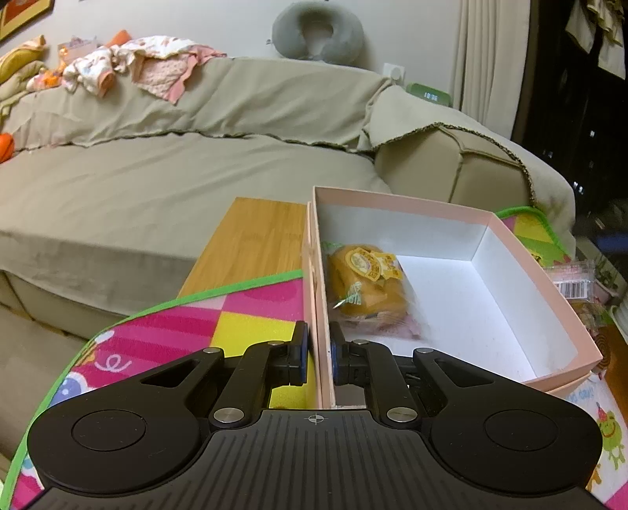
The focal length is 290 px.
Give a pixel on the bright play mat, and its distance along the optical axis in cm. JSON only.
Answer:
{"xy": [204, 318], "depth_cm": 20.2}

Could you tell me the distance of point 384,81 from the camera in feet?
2.66

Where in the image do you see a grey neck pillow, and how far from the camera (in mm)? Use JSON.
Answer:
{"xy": [318, 31], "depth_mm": 841}

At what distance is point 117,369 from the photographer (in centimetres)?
14.8

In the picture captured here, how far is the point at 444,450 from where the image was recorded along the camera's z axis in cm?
4.6

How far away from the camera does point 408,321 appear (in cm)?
21.2

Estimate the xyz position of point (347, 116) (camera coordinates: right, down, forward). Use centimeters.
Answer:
(10.5, -45.9, 86.2)

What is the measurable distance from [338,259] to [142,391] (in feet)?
0.58

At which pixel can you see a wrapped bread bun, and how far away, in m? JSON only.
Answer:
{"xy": [364, 283], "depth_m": 0.202}

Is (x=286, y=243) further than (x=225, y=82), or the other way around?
(x=225, y=82)

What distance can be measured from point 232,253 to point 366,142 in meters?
0.70

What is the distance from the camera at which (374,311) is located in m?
0.19

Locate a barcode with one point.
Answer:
(575, 281)

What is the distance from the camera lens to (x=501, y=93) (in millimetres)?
590

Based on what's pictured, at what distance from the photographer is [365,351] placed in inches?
3.72

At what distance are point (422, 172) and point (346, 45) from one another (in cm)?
69.3

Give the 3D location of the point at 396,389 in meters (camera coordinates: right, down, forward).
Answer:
(0.021, 0.033, 0.068)

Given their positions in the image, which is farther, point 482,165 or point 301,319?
point 482,165

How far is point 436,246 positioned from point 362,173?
0.50 m

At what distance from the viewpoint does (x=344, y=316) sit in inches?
7.87

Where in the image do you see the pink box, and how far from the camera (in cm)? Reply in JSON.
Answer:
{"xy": [506, 251], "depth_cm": 23.2}

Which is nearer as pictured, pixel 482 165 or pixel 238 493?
pixel 238 493

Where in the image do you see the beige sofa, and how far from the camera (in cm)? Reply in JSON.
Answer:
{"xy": [176, 168], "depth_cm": 60.5}
